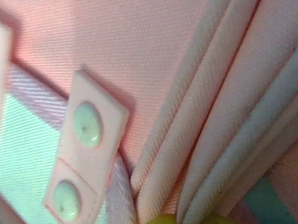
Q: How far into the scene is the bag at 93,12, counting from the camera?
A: 10.3cm
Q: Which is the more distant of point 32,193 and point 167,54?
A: Point 32,193
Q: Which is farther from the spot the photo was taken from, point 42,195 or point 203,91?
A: Point 42,195
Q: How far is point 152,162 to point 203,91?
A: 2.8cm
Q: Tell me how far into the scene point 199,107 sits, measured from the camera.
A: 7.5cm
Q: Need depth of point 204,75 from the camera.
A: 7.3cm
